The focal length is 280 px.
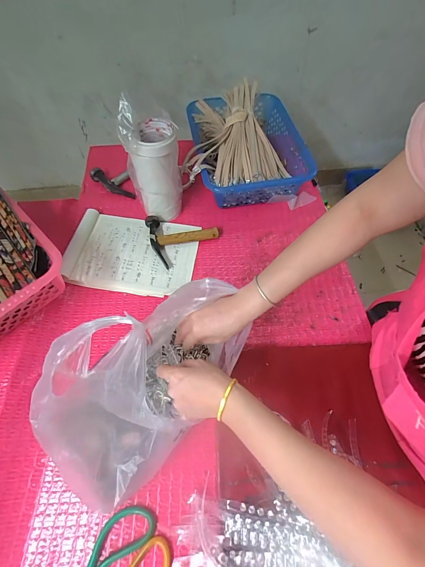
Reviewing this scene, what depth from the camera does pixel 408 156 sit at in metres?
0.26

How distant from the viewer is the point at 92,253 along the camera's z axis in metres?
0.63

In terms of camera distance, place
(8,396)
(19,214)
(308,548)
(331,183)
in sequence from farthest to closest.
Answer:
(331,183)
(19,214)
(8,396)
(308,548)

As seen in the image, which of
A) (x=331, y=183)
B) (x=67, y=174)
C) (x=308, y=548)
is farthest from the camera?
(x=331, y=183)

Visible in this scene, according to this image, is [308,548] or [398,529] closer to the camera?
[398,529]

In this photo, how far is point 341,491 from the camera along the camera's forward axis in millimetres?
229

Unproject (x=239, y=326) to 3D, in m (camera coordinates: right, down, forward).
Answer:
(0.038, 0.061, 0.390)

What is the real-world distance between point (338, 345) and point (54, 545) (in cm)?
54.1

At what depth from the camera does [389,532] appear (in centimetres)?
19.6

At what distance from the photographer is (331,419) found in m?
0.44

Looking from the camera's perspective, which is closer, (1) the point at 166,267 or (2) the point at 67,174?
(1) the point at 166,267

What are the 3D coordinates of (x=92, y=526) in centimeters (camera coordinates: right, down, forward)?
(-17.4, 35.1, 40.0)

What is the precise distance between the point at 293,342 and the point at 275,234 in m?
0.27

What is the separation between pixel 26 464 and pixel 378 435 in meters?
0.55

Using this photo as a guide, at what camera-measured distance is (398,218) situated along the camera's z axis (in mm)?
318

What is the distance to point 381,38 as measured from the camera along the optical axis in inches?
44.06

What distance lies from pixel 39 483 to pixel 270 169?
2.501 ft

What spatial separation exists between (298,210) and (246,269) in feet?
0.75

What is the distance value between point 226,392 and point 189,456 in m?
0.19

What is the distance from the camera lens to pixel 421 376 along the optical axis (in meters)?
0.25

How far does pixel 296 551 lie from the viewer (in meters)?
0.34

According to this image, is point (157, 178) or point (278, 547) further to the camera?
point (157, 178)

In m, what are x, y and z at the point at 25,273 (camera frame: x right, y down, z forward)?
(-0.338, -0.019, 0.502)
